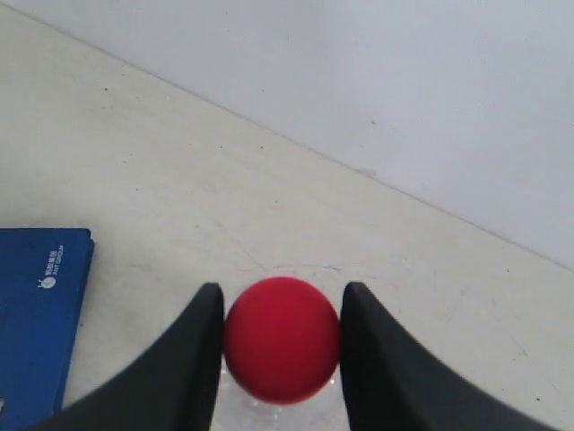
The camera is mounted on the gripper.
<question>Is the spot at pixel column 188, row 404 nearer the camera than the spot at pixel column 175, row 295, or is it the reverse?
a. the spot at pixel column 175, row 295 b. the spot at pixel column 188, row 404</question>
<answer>b. the spot at pixel column 188, row 404</answer>
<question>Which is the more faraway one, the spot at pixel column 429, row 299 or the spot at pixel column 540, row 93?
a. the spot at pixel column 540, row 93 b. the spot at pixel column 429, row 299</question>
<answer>b. the spot at pixel column 429, row 299</answer>
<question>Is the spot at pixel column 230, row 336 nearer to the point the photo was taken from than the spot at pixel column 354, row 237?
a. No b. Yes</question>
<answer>b. Yes</answer>
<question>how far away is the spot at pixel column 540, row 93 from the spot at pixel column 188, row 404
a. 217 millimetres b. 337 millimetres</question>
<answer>b. 337 millimetres</answer>
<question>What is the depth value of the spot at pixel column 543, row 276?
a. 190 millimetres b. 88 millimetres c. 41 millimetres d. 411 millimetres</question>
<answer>d. 411 millimetres</answer>
